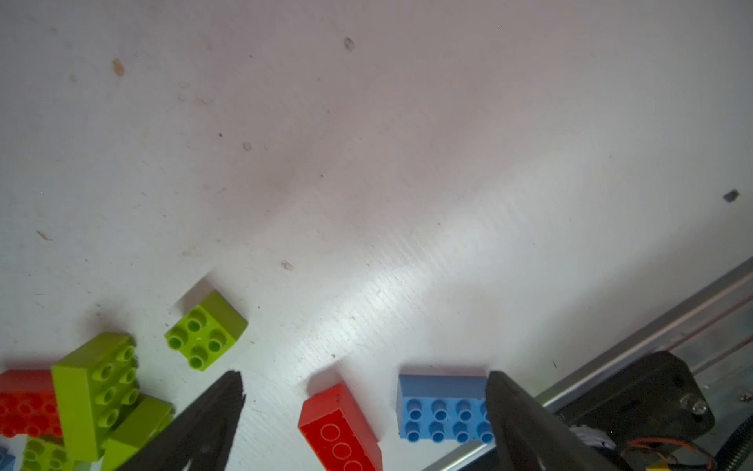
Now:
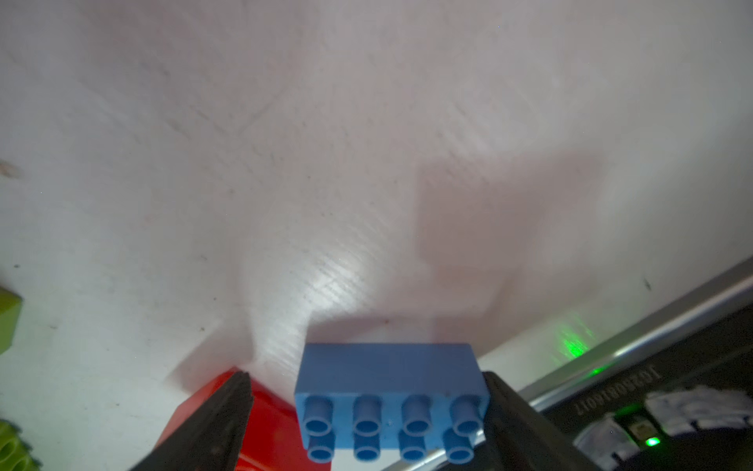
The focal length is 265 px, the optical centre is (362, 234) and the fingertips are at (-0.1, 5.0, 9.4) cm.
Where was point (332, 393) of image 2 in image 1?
[422, 397]
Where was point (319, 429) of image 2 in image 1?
[416, 417]
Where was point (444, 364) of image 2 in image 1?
[474, 385]
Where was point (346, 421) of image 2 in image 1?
[428, 413]
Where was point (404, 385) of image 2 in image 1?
[456, 395]
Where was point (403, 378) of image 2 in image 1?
[455, 391]
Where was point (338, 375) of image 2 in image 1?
[423, 388]
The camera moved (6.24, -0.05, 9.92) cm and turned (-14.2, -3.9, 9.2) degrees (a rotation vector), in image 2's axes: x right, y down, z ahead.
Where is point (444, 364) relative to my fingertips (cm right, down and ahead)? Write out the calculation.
Same point in image 1: (474, 385)
Lens distortion: small, but non-square pixels can throw off triangulation
Depth by eye ≈ 9.3 cm
Right of the camera ≈ 2.9 cm
Down from the camera ≈ 4.3 cm
From the fingertips = (right, down, depth) - fingertips = (2.9, 4.3, 9.3) - (-0.1, 5.0, 9.4) = (3.0, -0.7, -0.1) cm
Is that point where the fingertips would close? maybe
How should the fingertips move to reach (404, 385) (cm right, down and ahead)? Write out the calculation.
Same point in image 1: (456, 395)
Lens distortion: small, but non-square pixels can throw off triangulation
Depth by eye ≈ 8.6 cm
Right of the camera ≈ 1.4 cm
Down from the camera ≈ 4.6 cm
From the fingertips = (right, down, depth) - fingertips = (1.4, 4.6, 8.6) - (-0.1, 5.0, 9.4) = (1.5, -0.4, -0.8) cm
Is that point where the fingertips would close? yes
